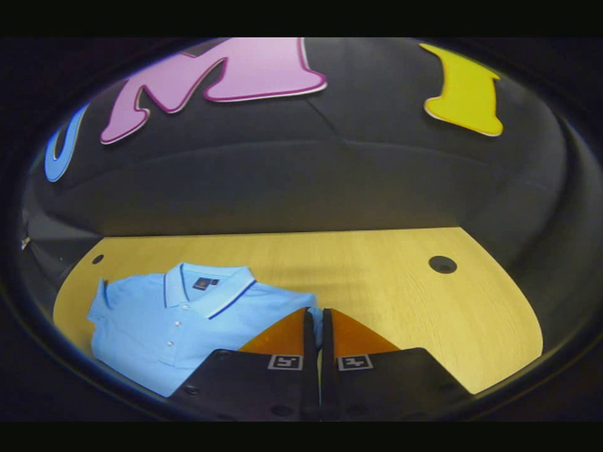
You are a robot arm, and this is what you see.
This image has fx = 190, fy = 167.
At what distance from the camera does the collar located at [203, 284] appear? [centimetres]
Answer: I'd estimate 27.5 centimetres.
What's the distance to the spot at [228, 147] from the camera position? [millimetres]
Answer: That's 243 millimetres.
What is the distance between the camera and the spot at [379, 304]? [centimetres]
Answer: It's 22.3 centimetres away.
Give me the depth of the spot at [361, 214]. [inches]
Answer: Estimated at 13.8 inches.
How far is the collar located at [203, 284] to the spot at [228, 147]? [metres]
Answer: Roughly 0.250 metres in a straight line.
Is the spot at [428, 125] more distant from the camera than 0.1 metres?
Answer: yes
